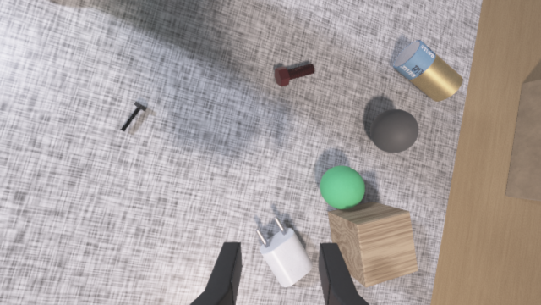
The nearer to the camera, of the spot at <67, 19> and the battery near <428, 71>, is the spot at <67, 19>.
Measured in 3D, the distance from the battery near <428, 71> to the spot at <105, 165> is 0.307 m.
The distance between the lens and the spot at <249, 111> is 0.231 m.
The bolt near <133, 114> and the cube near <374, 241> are 0.220 m apart.
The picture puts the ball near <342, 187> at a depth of 0.211 m.
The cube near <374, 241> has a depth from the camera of 0.201 m.
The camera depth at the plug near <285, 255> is 0.210 m.
